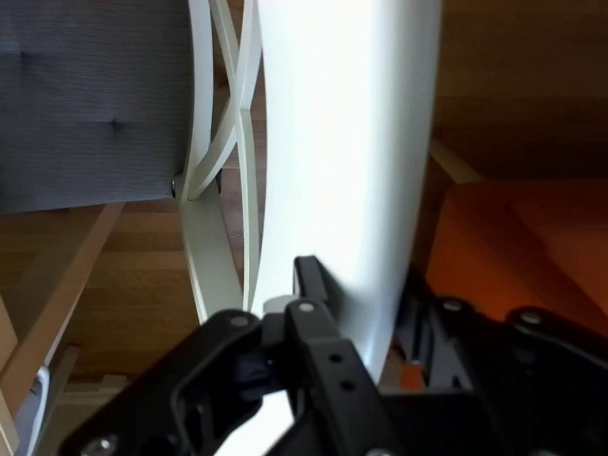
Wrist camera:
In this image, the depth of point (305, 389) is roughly 0.101 meters.
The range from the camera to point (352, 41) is 0.116 meters.
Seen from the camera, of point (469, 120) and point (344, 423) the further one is point (469, 120).
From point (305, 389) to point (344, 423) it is 0.025 meters.
